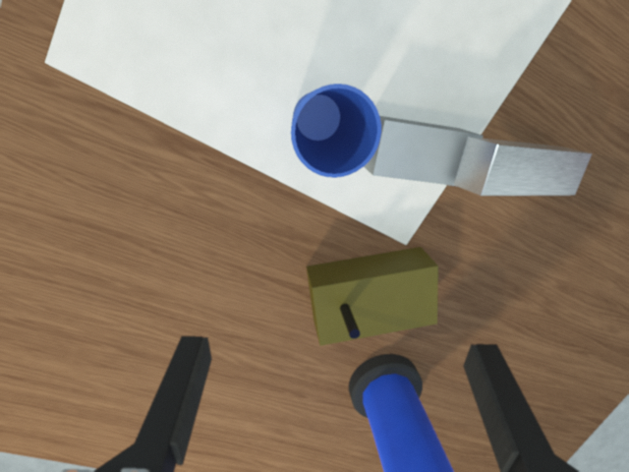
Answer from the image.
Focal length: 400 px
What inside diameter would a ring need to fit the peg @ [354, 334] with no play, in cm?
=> 1.0 centimetres
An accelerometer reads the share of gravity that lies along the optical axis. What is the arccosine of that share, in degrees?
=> 25°
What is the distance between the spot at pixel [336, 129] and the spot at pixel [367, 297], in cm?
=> 16.4 centimetres
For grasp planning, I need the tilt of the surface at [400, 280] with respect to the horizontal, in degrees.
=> 0°
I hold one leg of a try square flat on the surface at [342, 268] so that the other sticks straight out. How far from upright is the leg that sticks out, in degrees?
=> 90°
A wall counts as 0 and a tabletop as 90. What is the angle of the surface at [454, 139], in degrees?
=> 90°
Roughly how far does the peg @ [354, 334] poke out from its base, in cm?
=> 4.3 centimetres
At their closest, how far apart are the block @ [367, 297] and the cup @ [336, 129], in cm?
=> 12.1 centimetres
